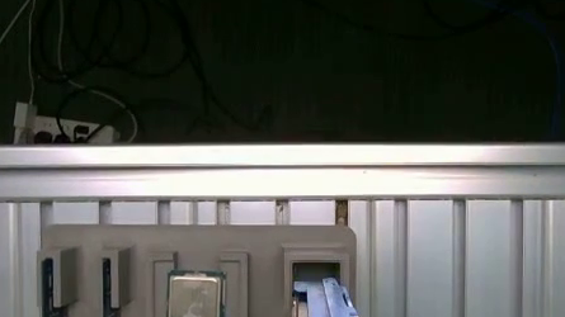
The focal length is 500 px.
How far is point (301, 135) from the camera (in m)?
1.166
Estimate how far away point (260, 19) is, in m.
1.156
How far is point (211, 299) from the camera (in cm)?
31.8
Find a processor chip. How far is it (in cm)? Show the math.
Location: (193, 291)
Edges: (168, 299), (222, 299)
Size in the image = 222 - 168 = 54 px
True size: about 3.5 cm
Depth = focal length * true size / size in the image = 500 * 3.5 / 54 = 32.4 cm
